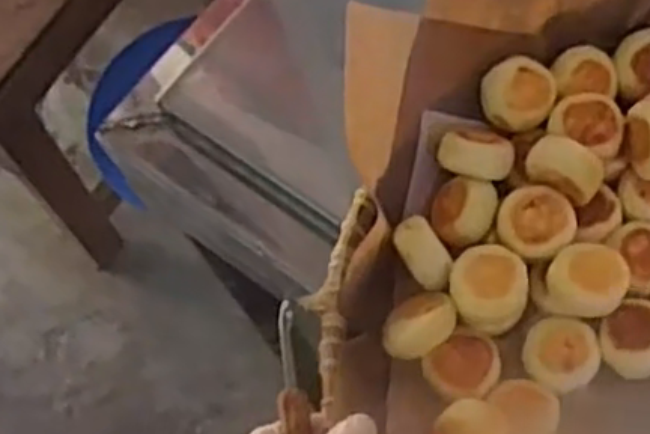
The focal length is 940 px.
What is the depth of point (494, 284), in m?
0.49
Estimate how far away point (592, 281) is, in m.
0.48
